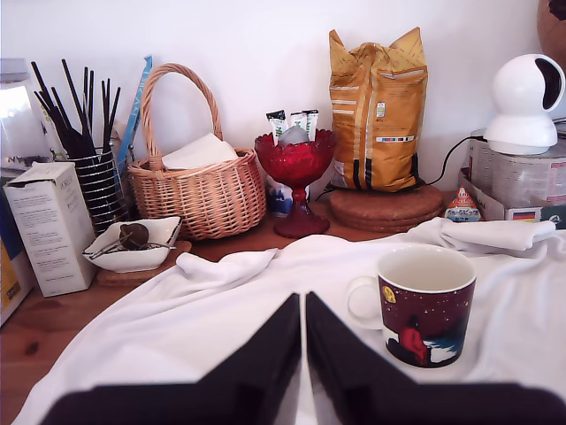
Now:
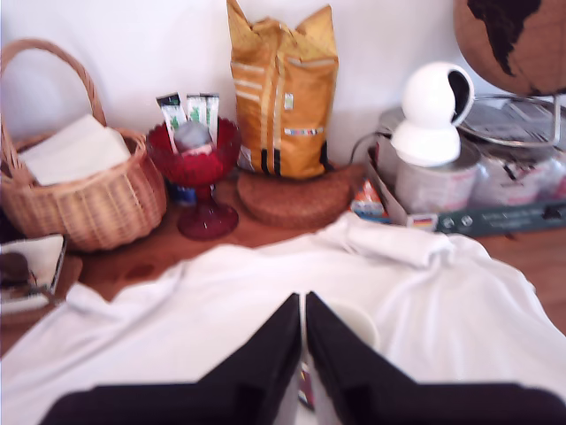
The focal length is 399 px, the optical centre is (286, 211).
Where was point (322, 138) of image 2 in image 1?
[412, 147]
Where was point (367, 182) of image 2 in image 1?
[461, 189]
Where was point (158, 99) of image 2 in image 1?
[268, 114]
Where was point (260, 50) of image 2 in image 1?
[356, 72]
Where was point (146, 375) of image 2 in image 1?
[238, 320]
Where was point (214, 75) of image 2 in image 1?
[315, 102]
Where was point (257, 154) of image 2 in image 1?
[350, 167]
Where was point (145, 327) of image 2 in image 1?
[240, 287]
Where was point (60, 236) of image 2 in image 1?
[177, 216]
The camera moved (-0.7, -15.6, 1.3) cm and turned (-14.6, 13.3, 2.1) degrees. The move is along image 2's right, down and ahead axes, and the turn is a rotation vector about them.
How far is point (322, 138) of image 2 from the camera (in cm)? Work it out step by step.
Same point in image 1: (412, 147)
Lens distortion: small
Without the rotation = (412, 147) rotated by (14.6, -13.3, -2.1) degrees = (316, 38)
Disparity in y = 38 - 138 = -100 px
Pixels from centre = 38 - 211 = -173 px
Depth = (focal length · move down - pixels from centre · move ahead) / disparity = (399 · (-15.6) - (-173) · 1.3) / (-100) = (-6224.4 - (-224.9)) / (-100) = -5999.5 / (-100) = 60.0 cm
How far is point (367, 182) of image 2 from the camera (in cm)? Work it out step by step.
Same point in image 1: (461, 189)
Lens distortion: small
Without the rotation = (461, 189) rotated by (14.6, -13.3, -2.1) degrees = (362, 84)
Disparity in y = 84 - 182 = -98 px
Pixels from centre = 84 - 211 = -127 px
Depth = (focal length · move down - pixels from centre · move ahead) / disparity = (399 · (-15.6) - (-127) · 1.3) / (-98) = (-6224.4 - (-165.1)) / (-98) = -6059.3 / (-98) = 61.8 cm
